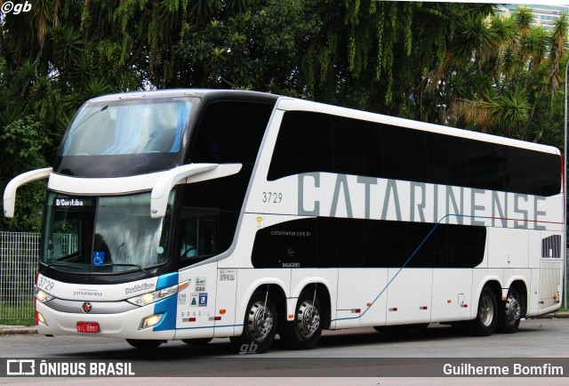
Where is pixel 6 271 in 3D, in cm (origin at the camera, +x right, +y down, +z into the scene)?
(-604, 171, 2231)

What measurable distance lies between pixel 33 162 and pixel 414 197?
10608 millimetres

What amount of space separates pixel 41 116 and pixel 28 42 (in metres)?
2.83

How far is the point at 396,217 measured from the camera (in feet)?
64.9

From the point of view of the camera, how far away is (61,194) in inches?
621

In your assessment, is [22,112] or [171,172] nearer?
[171,172]

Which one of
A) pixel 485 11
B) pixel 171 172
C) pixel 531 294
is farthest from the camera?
pixel 485 11

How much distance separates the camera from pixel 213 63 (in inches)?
1080

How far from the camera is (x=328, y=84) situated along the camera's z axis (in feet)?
99.8

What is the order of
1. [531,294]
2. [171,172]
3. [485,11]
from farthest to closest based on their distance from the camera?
[485,11] > [531,294] > [171,172]

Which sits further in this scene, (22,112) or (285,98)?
(22,112)

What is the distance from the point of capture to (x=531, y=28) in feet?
152

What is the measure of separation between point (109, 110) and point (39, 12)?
41.0 feet

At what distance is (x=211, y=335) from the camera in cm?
1574

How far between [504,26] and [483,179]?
664 inches

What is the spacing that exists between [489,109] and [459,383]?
27.4m

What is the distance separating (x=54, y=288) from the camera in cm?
1530

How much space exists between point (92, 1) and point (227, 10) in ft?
12.3

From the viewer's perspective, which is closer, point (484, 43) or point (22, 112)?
point (22, 112)

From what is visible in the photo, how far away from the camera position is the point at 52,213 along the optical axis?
1588 cm

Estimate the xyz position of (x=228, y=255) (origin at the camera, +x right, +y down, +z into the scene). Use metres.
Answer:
(-0.87, 0.98, 16.11)

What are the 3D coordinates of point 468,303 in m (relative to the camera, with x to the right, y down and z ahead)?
(3.95, 2.38, 22.06)

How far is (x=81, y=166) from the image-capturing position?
51.8ft
